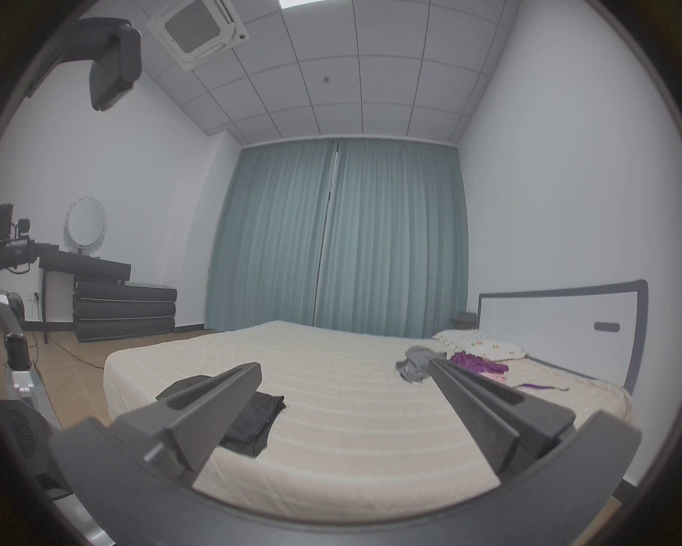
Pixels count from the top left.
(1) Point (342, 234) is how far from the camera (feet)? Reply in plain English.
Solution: The z-distance from the camera to point (342, 234) is 6.8 feet.
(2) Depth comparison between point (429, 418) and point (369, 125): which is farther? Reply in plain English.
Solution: Between point (369, 125) and point (429, 418), the one that lies farther from the camera is point (369, 125).
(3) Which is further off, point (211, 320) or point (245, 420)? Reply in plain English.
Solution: Measured from the camera, the farther of point (211, 320) and point (245, 420) is point (211, 320).
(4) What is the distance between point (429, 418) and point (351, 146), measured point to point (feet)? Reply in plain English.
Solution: From point (429, 418) to point (351, 146) it is 9.3 feet.
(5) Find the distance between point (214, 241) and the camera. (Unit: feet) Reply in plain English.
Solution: Seen from the camera, point (214, 241) lies at a depth of 7.7 feet.
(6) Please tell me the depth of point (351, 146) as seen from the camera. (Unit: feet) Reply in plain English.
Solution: From where the picture was taken, point (351, 146) is about 7.3 feet away.
